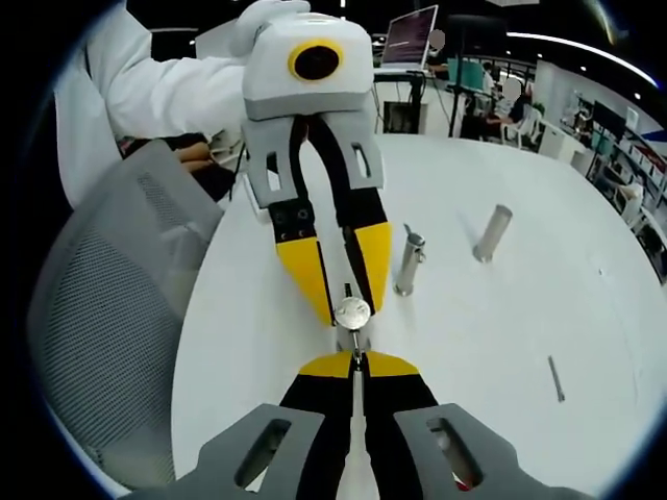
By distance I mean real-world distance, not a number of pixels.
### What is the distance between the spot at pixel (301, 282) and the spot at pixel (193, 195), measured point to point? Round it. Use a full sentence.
Going straight from the spot at pixel (301, 282) to the spot at pixel (193, 195) covers 26 cm.

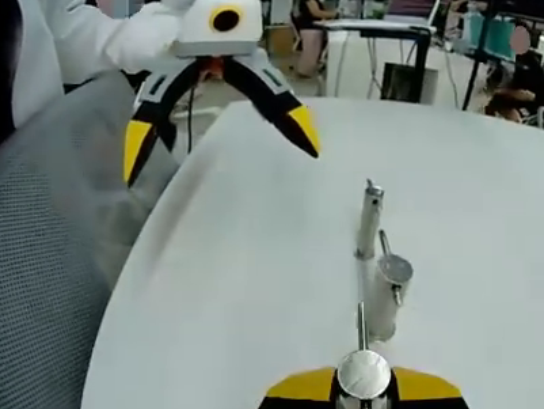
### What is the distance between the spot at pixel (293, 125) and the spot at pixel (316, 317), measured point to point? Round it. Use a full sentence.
Going straight from the spot at pixel (293, 125) to the spot at pixel (316, 317) covers 16 cm.

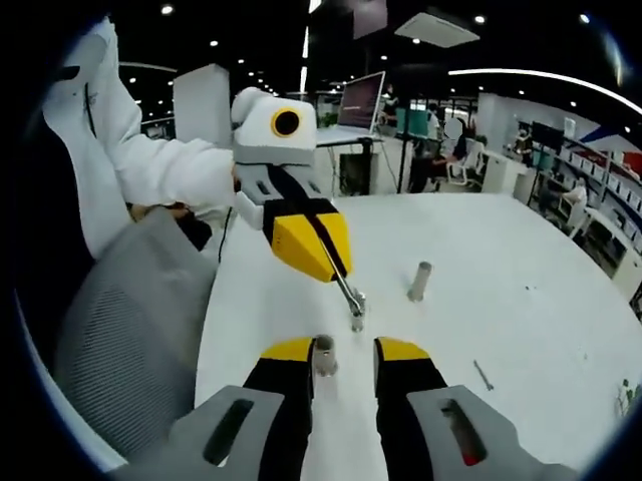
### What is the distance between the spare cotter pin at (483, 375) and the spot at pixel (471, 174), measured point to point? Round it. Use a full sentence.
Going straight from the spare cotter pin at (483, 375) to the spot at pixel (471, 174) covers 356 cm.

